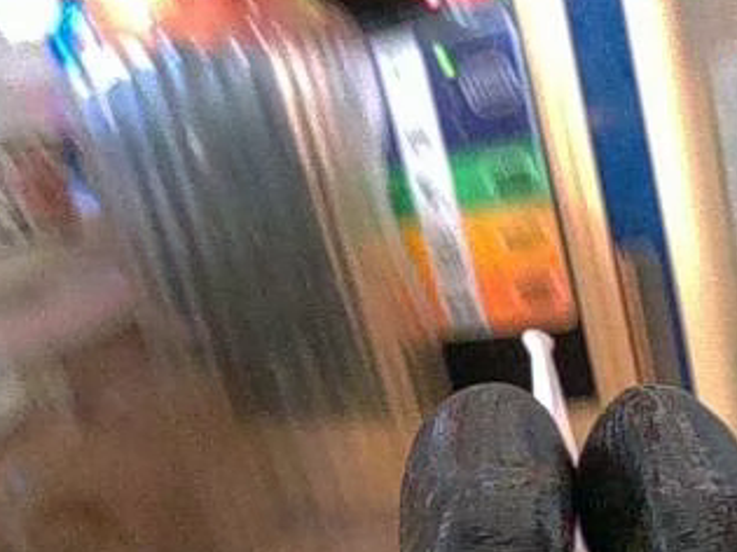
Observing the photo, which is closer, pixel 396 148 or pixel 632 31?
pixel 632 31

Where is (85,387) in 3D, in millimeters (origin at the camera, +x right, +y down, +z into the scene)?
(-84, 34, 299)

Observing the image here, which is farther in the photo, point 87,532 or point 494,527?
point 87,532

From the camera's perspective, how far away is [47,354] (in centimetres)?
29.8

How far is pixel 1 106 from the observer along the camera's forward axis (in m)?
0.48

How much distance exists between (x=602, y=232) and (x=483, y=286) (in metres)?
0.05

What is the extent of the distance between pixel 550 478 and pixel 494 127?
247mm

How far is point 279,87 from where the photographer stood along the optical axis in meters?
0.30

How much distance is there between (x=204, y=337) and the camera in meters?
0.31

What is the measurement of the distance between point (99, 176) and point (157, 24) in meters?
0.05

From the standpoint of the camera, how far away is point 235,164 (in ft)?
0.97

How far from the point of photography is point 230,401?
0.31 metres

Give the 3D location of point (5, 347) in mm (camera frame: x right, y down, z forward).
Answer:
(-104, 22, 293)

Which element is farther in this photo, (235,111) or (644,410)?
(235,111)

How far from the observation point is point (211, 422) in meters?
0.31

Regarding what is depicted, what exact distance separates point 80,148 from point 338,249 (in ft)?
0.26

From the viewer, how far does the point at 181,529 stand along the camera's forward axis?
0.31m
